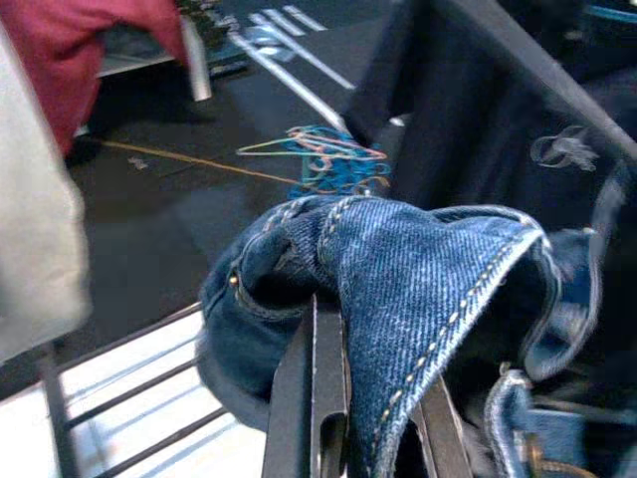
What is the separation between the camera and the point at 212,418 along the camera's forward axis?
30.76 inches

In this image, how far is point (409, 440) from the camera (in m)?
0.062

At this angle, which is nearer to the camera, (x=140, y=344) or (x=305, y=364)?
(x=305, y=364)

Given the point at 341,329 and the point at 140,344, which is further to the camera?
the point at 140,344

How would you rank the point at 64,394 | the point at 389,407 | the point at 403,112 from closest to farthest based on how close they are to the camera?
the point at 389,407 < the point at 403,112 < the point at 64,394

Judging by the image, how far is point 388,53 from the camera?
1.637 feet

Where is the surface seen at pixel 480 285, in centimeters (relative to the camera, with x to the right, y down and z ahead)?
(2.6, 0.8, 6.8)

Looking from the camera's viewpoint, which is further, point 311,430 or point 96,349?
point 96,349

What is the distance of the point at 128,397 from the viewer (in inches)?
31.79

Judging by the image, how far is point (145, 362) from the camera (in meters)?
0.861

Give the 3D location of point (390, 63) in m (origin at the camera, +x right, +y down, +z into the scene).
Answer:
(0.084, -0.218, 0.503)

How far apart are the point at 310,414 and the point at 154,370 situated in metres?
0.899

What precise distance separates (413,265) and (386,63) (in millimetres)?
489

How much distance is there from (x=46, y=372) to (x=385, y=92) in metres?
0.733

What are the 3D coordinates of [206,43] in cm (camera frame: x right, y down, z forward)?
(-31.5, -53.3, 110.0)

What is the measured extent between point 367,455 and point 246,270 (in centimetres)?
6.9

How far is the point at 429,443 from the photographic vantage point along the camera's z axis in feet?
0.200

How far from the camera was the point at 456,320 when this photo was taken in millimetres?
65

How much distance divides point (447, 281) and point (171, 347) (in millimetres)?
919

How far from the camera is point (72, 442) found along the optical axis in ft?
2.221

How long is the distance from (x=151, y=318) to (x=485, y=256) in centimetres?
95.7

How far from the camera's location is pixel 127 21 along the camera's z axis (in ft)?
3.401

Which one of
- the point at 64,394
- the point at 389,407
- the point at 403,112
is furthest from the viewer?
the point at 64,394
